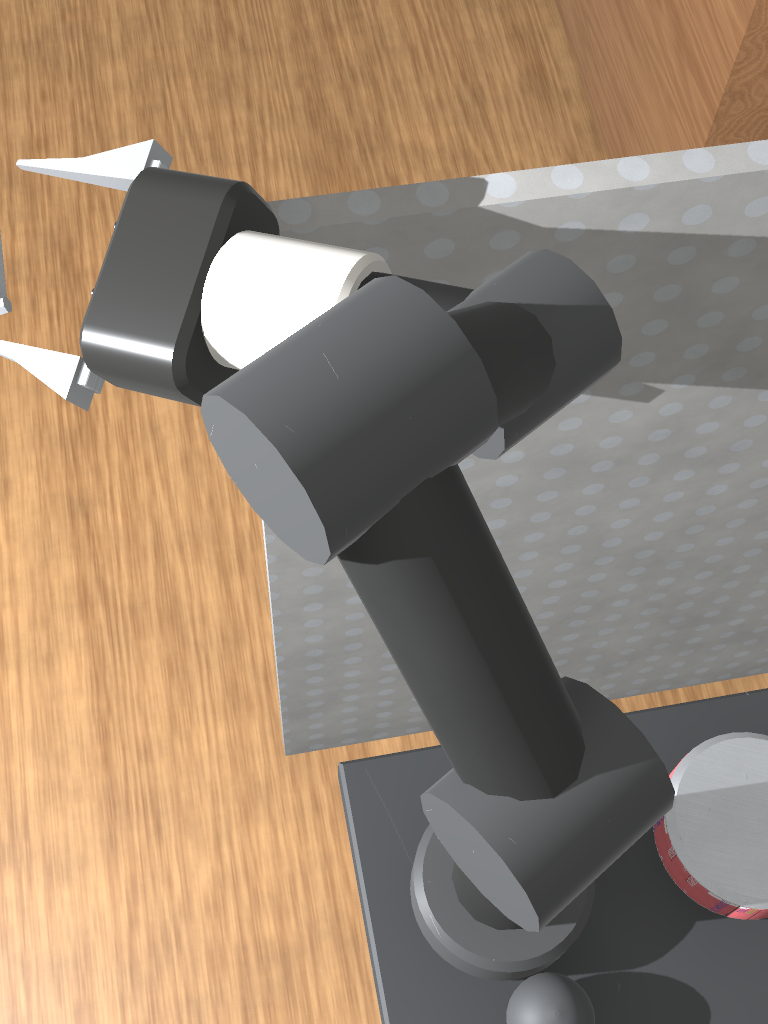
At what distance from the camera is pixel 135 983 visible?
1.404 metres

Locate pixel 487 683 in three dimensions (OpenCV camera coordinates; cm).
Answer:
(3.5, 5.7, 45.7)

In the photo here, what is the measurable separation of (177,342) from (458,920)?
0.292 meters

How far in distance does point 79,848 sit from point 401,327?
3.862ft

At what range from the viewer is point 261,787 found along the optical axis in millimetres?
1501

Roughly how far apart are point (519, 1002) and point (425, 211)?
15.32 inches

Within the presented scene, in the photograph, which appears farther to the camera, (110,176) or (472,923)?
(110,176)

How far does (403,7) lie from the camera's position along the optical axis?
2.035 metres

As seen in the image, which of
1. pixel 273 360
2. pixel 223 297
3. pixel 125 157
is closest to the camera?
pixel 273 360

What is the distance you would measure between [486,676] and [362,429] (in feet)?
0.339

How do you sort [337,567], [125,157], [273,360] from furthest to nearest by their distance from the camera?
[337,567]
[125,157]
[273,360]

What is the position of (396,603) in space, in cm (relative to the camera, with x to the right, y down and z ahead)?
(0.4, 3.0, 44.3)

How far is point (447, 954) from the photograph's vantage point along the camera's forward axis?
2.060 feet

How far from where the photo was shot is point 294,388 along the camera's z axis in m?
0.403

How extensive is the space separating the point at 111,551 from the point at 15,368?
0.291m

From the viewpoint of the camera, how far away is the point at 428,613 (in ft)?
1.450

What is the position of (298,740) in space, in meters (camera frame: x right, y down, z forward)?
(-0.092, 0.247, 1.475)

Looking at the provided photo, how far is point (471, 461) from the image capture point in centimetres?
96.6

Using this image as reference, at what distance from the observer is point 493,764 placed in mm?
473

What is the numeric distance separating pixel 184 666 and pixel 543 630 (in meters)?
0.460

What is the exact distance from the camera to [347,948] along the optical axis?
142.8 cm

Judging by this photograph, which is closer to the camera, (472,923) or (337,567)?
(472,923)

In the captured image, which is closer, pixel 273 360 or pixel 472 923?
pixel 273 360
